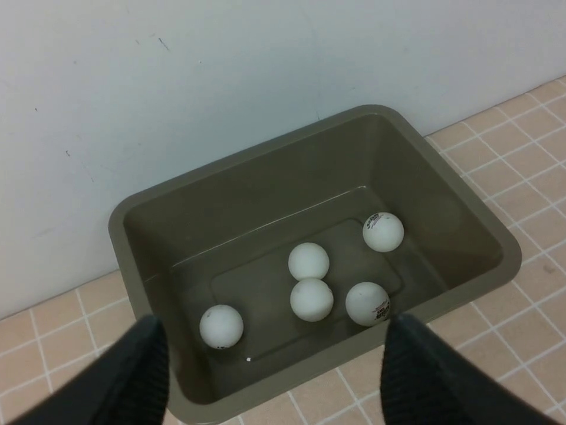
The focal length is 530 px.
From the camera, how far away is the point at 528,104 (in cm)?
66.6

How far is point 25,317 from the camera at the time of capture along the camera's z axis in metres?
0.526

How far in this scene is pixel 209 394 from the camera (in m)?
0.454

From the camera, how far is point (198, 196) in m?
0.509

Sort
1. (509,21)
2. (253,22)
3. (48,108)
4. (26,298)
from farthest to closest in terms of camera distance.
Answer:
(509,21) → (26,298) → (253,22) → (48,108)

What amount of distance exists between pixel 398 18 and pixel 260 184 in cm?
20.0

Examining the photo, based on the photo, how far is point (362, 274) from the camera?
0.539 m

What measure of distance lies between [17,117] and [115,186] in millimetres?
112

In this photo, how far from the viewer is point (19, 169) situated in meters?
0.414

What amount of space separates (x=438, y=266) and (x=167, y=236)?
27.0cm

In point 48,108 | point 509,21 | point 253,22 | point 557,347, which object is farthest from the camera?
point 509,21

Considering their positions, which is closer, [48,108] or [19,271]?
[48,108]

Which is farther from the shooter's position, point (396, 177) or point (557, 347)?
point (396, 177)

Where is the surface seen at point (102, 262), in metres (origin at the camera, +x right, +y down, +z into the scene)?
(-0.187, 0.052, 0.544)

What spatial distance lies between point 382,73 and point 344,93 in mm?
43

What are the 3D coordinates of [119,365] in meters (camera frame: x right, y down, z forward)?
(-0.028, 0.026, 0.089)

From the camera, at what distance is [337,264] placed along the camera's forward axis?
0.547 metres

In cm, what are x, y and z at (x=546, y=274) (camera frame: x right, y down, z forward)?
(25.7, 6.1, 53.2)

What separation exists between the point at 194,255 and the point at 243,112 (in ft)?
0.544

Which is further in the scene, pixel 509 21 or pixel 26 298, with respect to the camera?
pixel 509 21

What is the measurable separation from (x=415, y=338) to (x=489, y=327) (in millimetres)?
442

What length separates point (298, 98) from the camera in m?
0.505

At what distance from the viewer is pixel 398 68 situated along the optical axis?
0.542 metres
